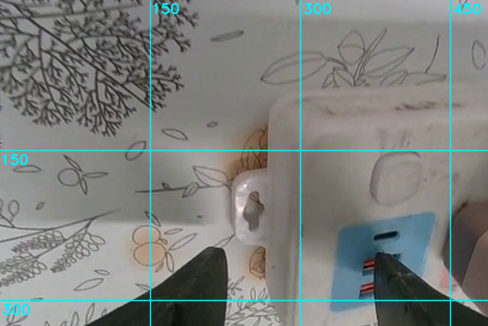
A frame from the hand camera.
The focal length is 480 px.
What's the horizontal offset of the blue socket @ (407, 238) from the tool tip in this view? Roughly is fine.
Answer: right: 34 millimetres
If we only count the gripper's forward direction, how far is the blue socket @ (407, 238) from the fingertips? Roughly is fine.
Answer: approximately 7 millimetres
